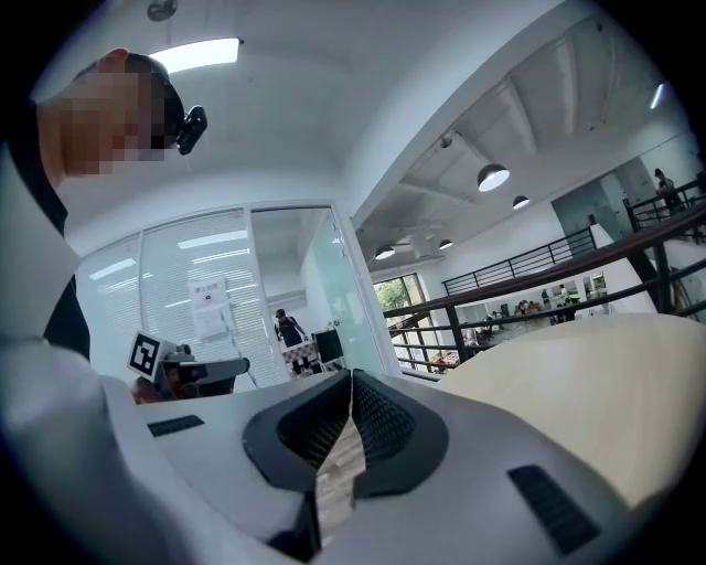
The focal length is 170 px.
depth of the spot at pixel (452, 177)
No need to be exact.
From the lens, the spot at pixel (452, 177) is about 3.6 meters away.
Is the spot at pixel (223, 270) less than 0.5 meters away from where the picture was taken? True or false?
false
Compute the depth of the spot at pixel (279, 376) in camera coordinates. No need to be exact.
The distance between the lens and the spot at pixel (279, 376) is 1.2 meters.
